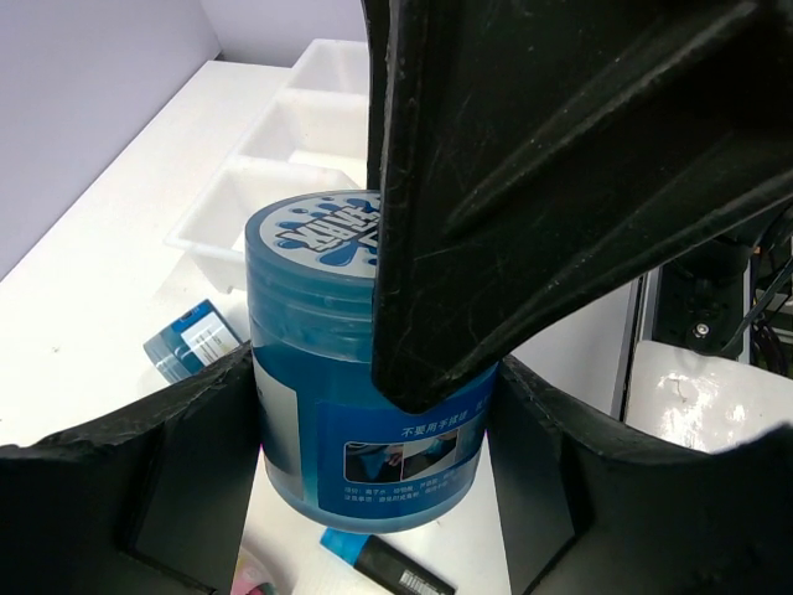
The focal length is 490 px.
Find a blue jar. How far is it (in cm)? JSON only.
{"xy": [362, 465], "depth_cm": 11.0}
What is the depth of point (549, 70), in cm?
6.4
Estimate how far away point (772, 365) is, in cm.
42.8
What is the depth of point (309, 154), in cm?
63.6
